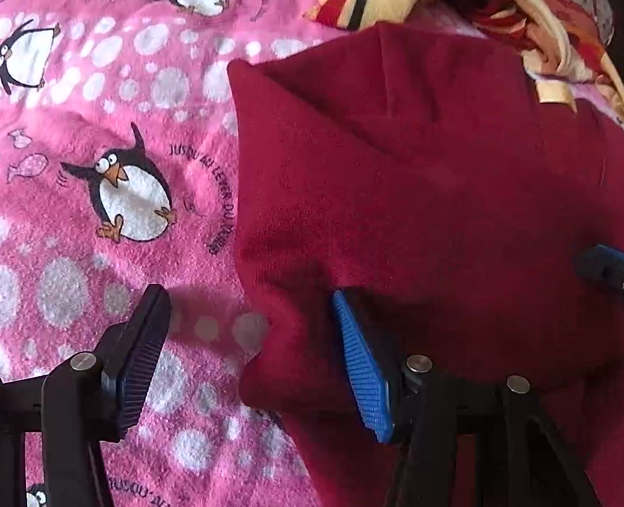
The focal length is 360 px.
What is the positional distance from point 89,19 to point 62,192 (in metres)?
0.117

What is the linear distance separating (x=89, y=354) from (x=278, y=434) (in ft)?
0.238

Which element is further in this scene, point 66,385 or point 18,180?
point 18,180

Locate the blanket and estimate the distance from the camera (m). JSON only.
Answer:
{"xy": [52, 134], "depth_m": 0.122}

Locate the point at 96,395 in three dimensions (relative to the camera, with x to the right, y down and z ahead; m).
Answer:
(-0.047, 0.034, 0.066)

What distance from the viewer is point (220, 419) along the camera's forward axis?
11.1 centimetres

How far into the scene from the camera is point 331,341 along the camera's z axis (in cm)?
11.8

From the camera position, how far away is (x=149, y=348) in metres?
0.090

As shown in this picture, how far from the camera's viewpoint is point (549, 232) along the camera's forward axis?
15.0 centimetres

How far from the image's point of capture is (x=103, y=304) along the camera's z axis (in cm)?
10.5

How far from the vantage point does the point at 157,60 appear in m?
0.142

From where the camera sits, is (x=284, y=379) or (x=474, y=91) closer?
(x=284, y=379)

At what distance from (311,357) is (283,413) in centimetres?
2.4

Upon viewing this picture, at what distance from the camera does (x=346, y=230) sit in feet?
0.416

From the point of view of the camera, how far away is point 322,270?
0.414ft

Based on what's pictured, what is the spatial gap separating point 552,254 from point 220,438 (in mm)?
165

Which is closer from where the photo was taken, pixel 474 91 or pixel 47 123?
pixel 47 123

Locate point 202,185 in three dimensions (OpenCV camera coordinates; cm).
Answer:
(-4.5, -2.8, 14.0)
